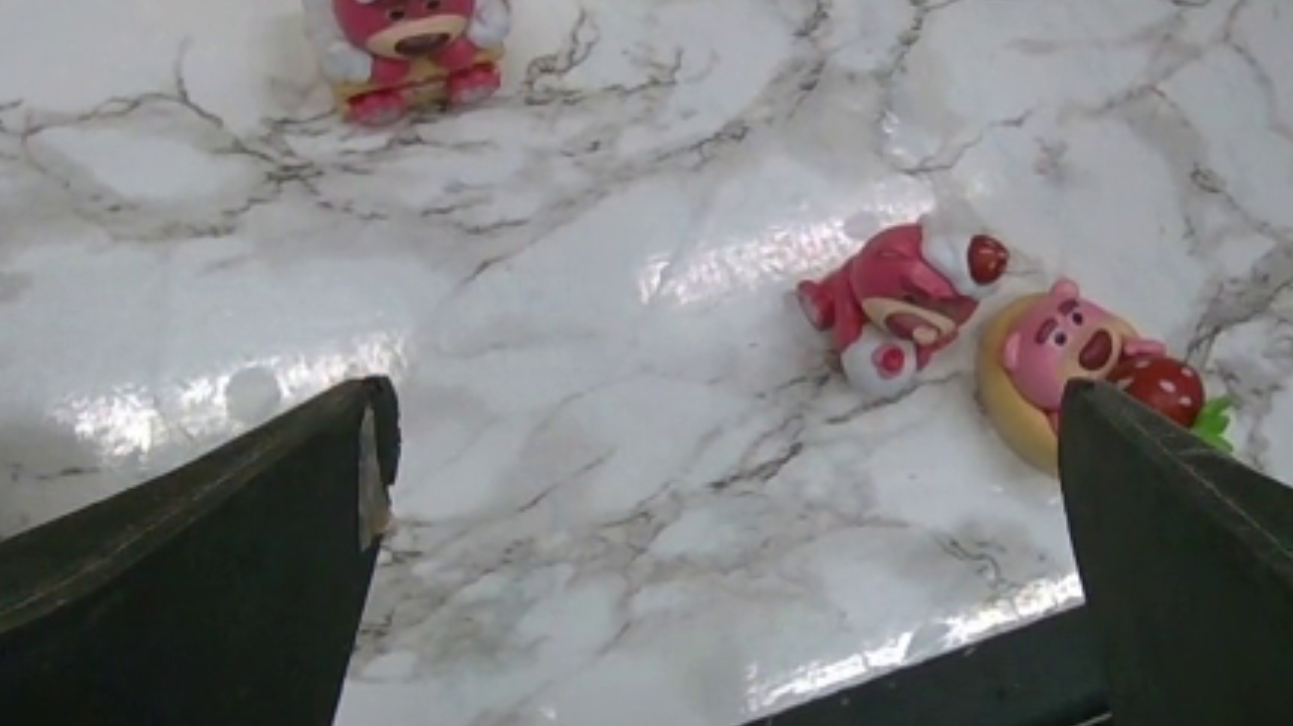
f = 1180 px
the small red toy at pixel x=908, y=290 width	36 millimeters.
